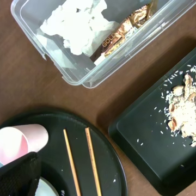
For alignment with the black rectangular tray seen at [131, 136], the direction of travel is right.
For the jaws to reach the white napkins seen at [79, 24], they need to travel 9 centimetres left, 6 centimetres up and 30 centimetres forward.
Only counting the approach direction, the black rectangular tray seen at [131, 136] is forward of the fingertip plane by 24 centimetres.
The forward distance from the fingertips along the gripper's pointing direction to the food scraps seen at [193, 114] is 23 centimetres.
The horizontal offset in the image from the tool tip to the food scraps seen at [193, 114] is 14 centimetres right.
